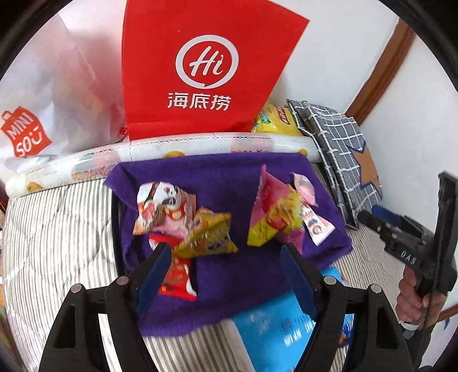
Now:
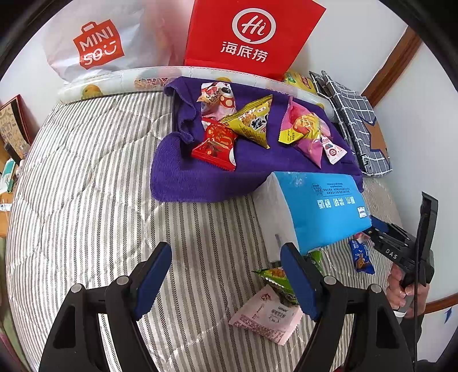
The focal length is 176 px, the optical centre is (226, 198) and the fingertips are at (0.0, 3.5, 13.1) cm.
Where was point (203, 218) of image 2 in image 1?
[174, 352]
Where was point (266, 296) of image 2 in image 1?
out of view
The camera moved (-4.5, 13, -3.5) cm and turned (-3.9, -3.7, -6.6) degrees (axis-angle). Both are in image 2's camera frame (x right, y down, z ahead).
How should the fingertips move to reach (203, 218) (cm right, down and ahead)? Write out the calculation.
In image 1: (174, 352)
Lens distortion: too large to triangulate
Depth by eye ≈ 18.9 cm
Right of the camera = (x - centre x) * depth / focal length = (203 - 226) * 18.9 / 176 = -2.5 cm
Down from the camera = (y - centre y) * depth / focal length = (218 - 198) * 18.9 / 176 = 2.1 cm
Offset = (right, down, depth) - fingertips = (-2.5, 2.1, 18.9) - (0.0, 3.5, 13.1) = (-2.5, -1.4, 5.8) cm
Between the fingers? no
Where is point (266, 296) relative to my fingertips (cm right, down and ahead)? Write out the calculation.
In image 1: out of view, so can't triangulate
Depth by eye ≈ 14.7 cm
Right of the camera ≈ 3.9 cm
Down from the camera ≈ 9.5 cm
Offset = (right, down, depth) - fingertips = (3.9, 9.5, 14.7) - (0.0, 3.5, 13.1) = (3.9, 6.0, 1.6) cm
Between the fingers? no
